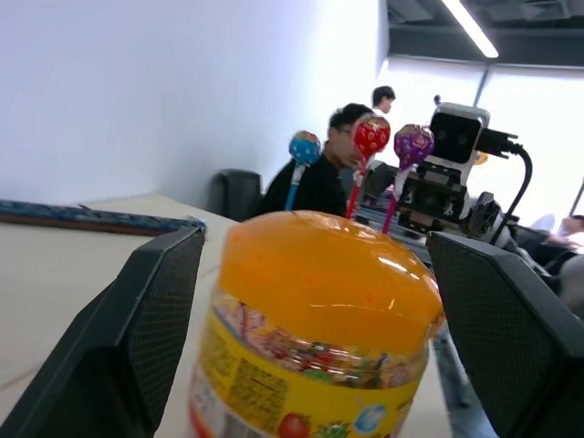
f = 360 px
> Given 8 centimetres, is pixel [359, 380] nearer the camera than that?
no
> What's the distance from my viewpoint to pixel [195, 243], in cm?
9.5 centimetres
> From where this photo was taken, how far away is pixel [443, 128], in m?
0.313 metres
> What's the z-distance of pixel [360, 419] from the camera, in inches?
6.7 inches
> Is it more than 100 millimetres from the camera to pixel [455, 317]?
no
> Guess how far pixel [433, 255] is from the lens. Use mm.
101 millimetres
